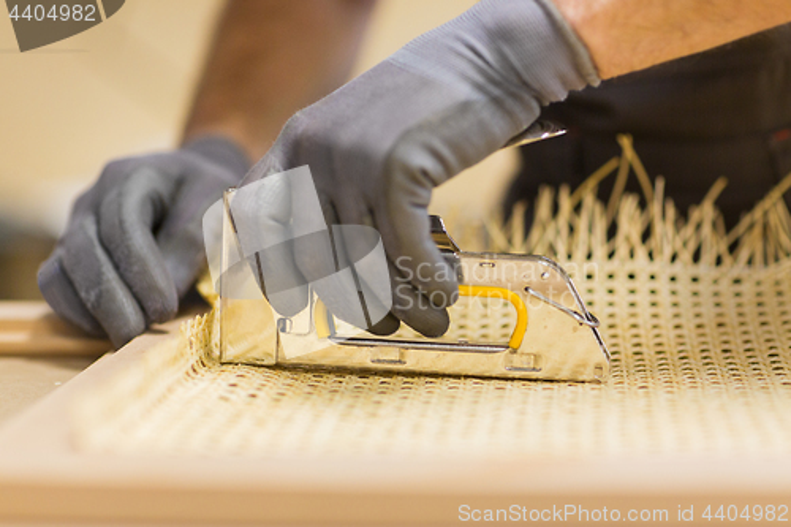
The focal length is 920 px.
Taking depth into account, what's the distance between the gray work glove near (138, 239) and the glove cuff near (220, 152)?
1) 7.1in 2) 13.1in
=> 1)
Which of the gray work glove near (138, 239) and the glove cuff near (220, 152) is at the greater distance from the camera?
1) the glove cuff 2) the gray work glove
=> 1)
